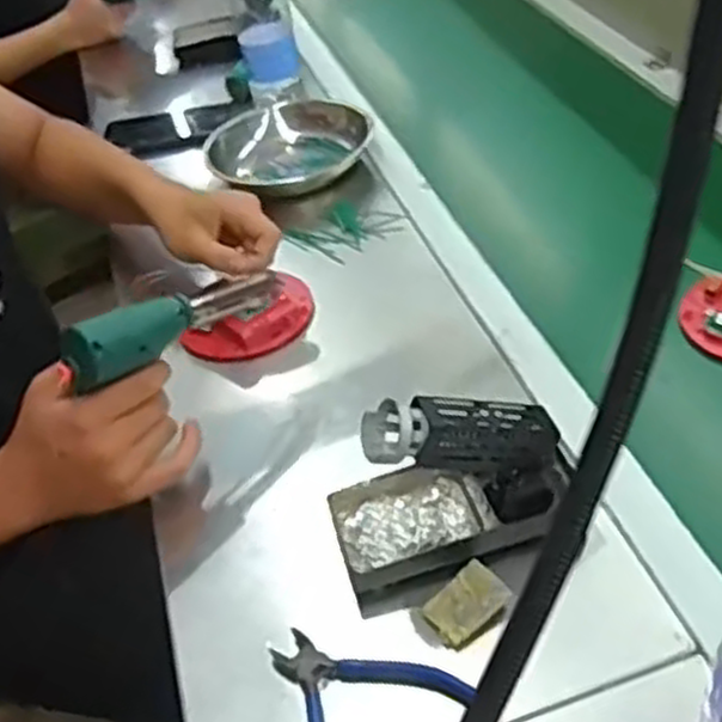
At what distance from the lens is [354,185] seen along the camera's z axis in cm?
101.3

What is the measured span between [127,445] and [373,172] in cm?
48.7

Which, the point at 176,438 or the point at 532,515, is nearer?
the point at 532,515

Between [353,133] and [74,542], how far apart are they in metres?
0.554

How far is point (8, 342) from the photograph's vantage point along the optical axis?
2.804 feet

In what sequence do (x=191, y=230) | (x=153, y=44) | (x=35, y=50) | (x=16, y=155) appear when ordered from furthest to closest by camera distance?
1. (x=153, y=44)
2. (x=35, y=50)
3. (x=16, y=155)
4. (x=191, y=230)

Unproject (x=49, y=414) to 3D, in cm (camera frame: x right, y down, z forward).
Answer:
(-21.8, 3.8, 63.6)

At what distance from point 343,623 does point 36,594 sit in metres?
0.471

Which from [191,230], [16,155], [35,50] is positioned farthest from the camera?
[35,50]

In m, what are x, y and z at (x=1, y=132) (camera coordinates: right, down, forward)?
(-0.376, -0.239, 0.962)

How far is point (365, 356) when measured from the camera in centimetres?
81.3

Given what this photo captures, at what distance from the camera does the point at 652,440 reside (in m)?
1.024

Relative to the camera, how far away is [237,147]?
1062mm

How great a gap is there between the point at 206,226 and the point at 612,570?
44.1cm

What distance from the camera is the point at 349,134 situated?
106.8 cm

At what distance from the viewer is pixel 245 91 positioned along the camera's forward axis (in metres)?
1.170

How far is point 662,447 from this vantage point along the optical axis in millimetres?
1019

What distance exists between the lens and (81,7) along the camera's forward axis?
1385 mm

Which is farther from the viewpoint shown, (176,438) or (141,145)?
(141,145)

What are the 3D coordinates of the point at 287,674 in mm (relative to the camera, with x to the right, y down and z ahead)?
(-45, 191, 544)

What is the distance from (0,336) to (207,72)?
68.7cm

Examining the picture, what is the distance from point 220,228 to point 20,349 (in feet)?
0.763

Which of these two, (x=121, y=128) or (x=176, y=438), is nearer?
(x=176, y=438)
